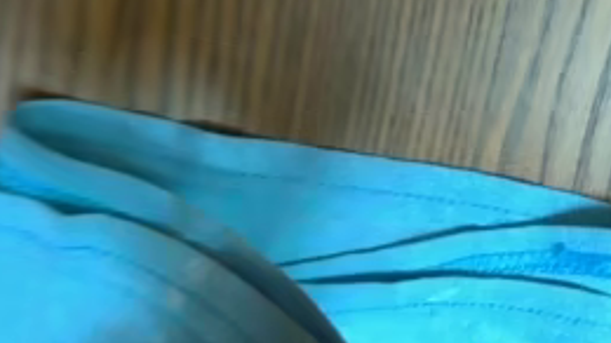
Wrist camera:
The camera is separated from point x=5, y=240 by 0.184m.
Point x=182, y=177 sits 0.190m from the camera.
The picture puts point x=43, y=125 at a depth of 0.182m.
